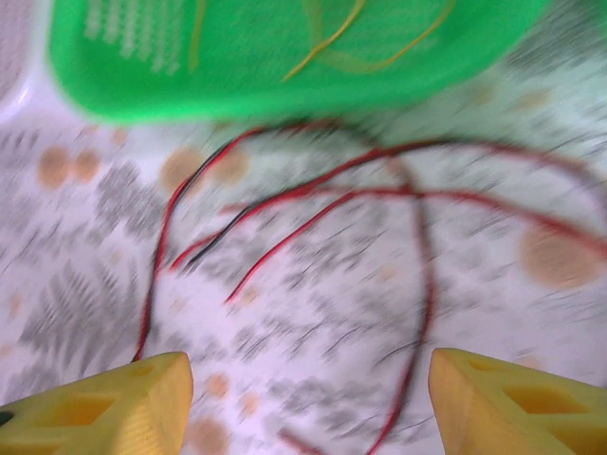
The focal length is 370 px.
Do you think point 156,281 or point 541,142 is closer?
point 541,142

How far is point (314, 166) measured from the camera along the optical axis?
0.842 feet

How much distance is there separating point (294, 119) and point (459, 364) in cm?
21.7

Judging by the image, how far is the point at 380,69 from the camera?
0.243 m

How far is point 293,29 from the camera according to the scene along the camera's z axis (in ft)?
0.880

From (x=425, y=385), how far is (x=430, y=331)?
0.106 ft

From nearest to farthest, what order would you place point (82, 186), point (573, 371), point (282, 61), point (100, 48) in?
point (573, 371)
point (100, 48)
point (282, 61)
point (82, 186)

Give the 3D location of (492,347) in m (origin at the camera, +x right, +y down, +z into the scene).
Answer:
(0.107, 0.069, 0.211)

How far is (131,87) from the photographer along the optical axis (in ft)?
0.779

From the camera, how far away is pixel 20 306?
33.8 centimetres

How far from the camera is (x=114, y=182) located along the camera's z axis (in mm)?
315

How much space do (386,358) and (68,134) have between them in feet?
1.098

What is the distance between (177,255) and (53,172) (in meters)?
0.162

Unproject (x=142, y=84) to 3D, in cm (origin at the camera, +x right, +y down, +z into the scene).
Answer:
(-11.2, -9.7, 25.1)

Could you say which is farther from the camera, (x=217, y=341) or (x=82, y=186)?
(x=82, y=186)

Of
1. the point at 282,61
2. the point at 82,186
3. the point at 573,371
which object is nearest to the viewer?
the point at 573,371

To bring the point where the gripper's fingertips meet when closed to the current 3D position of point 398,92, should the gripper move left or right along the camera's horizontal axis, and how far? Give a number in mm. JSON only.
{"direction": "right", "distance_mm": 36}

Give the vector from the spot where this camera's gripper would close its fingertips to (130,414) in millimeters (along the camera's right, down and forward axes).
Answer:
(-32, -3, -29)

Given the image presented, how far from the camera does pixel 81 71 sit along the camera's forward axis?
0.213m

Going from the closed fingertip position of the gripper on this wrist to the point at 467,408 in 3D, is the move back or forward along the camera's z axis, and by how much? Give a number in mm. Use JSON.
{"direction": "back", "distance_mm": 19}

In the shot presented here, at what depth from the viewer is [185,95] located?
17.9cm

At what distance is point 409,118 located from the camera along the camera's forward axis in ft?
0.782

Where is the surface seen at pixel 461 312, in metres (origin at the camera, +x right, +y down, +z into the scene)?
(0.092, 0.050, 0.218)

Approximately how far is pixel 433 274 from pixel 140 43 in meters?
0.251

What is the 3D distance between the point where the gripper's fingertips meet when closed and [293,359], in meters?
0.165

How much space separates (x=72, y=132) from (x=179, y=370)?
333mm

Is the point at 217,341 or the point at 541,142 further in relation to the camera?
the point at 217,341
